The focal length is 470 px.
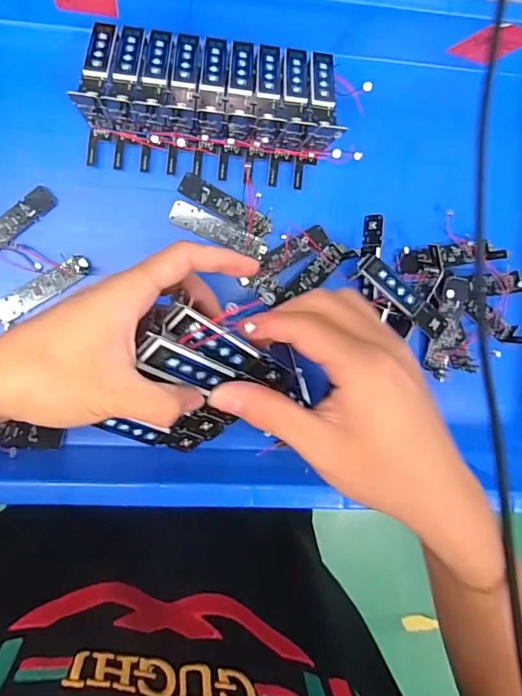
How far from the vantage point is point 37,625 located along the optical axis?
0.931 ft

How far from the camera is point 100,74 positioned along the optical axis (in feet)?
0.973

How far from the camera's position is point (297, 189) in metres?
0.372

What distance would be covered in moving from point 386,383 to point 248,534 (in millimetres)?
237

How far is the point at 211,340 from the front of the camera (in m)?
0.253

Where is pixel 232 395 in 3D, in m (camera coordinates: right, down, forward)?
(-0.014, 0.021, 0.237)

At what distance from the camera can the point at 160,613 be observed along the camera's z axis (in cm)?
31.0

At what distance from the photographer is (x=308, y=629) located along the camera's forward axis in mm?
386

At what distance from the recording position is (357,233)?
15.16 inches

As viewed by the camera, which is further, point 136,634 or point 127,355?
point 136,634

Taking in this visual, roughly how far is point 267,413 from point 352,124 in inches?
9.38

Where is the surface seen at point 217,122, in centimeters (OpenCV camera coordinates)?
(-3.1, -16.4, 31.9)

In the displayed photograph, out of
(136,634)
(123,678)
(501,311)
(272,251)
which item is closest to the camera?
(123,678)

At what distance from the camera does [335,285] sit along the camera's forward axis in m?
0.385

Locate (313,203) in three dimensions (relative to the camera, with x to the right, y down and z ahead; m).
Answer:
(0.043, -0.120, 0.378)

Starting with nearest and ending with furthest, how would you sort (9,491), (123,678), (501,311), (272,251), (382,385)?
(382,385)
(123,678)
(9,491)
(272,251)
(501,311)

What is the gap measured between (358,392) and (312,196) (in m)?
0.208

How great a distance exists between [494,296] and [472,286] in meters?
0.024

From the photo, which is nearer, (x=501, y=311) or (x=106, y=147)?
(x=106, y=147)

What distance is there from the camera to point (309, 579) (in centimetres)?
42.0

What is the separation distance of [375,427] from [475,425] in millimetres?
272

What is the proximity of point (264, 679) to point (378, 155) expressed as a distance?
0.370m
